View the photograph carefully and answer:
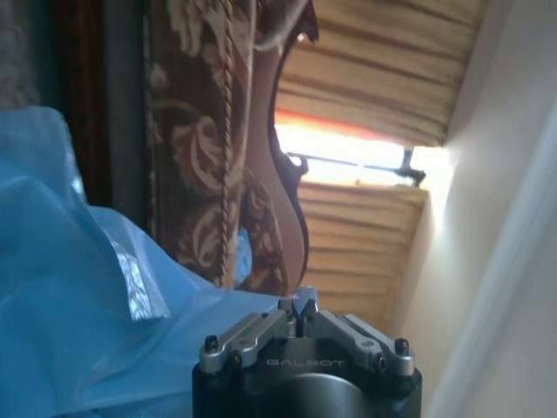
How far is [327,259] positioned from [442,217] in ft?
3.553

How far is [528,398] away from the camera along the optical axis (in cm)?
199.8

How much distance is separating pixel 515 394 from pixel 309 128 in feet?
7.044

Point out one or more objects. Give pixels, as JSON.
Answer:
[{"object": "bag", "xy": [77, 286]}]

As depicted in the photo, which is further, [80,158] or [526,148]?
[526,148]

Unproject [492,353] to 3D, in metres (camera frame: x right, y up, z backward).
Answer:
(1.666, -0.835, -2.228)

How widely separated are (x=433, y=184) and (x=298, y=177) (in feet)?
5.073

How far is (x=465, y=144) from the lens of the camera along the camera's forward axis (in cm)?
235.8

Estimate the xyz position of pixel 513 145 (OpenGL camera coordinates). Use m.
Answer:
(1.623, 0.350, -1.967)

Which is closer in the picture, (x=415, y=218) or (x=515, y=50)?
(x=515, y=50)

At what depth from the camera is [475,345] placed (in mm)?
2282

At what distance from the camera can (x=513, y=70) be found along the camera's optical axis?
6.586 ft

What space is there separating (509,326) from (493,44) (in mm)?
1613

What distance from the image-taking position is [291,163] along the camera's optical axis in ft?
5.997

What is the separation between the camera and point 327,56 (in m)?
2.203

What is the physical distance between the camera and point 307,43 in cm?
215.0

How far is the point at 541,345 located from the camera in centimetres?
192.0

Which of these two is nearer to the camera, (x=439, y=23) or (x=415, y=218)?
(x=439, y=23)
